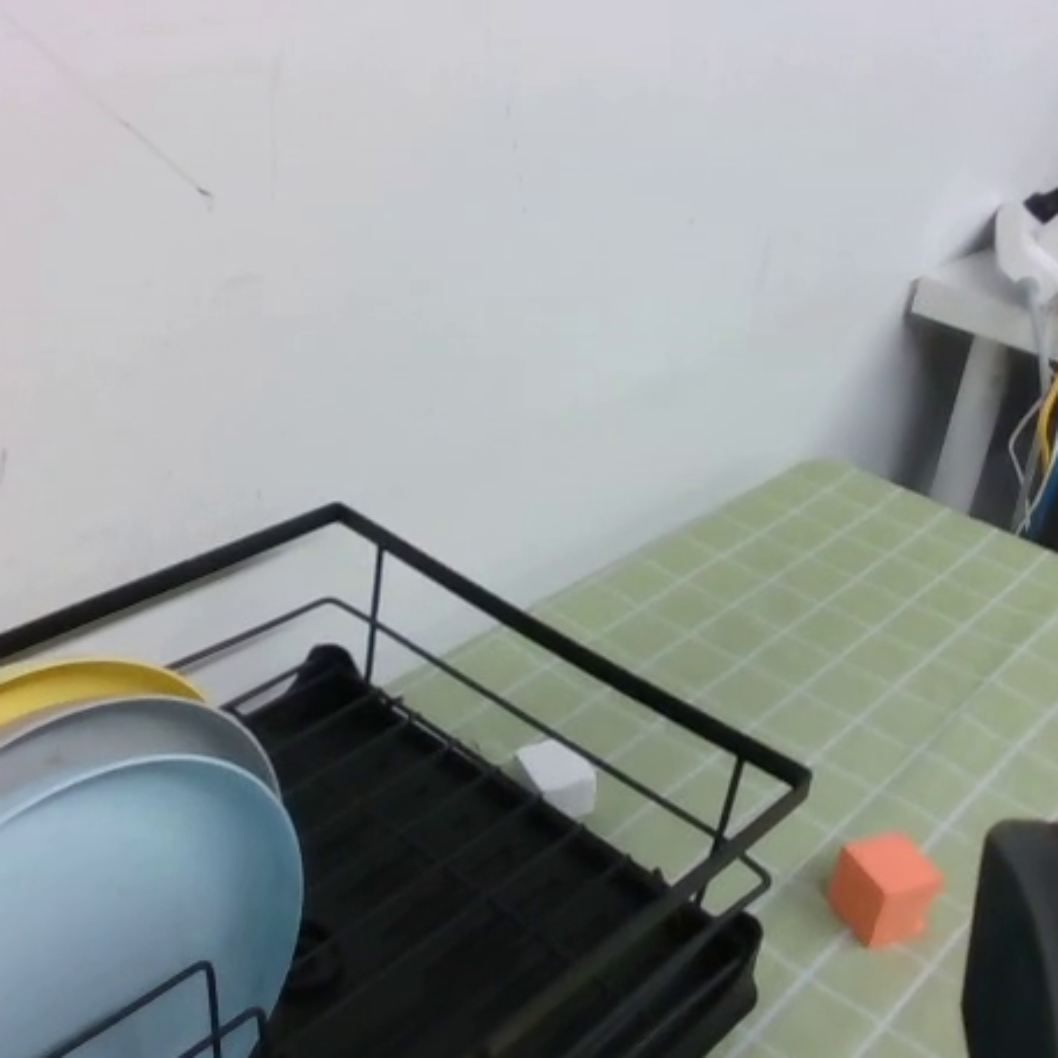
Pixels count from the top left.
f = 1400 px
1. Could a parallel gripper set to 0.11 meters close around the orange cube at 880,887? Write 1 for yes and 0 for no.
1
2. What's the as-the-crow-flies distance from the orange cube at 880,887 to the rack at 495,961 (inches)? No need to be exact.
8 inches
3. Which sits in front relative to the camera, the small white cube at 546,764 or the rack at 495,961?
the rack
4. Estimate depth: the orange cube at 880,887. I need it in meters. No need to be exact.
0.72 meters
